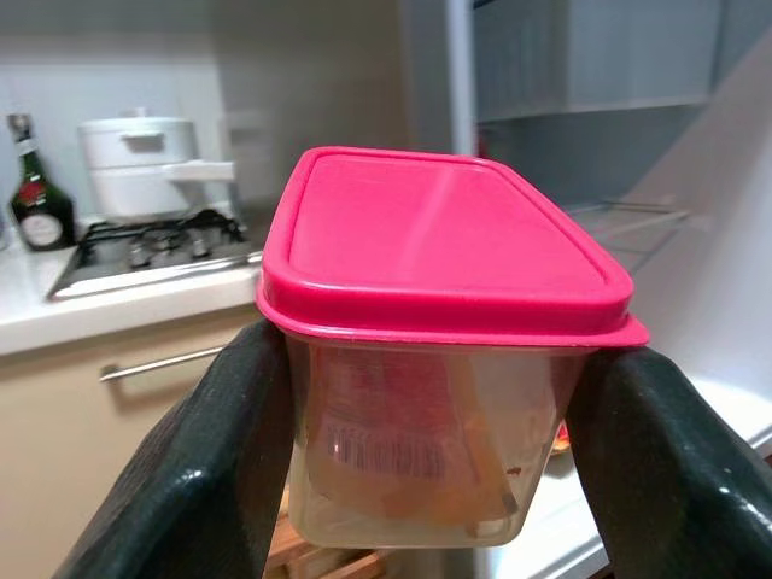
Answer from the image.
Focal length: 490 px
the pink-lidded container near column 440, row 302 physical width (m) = 0.05
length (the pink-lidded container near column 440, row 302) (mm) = 106
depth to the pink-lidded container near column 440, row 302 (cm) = 7
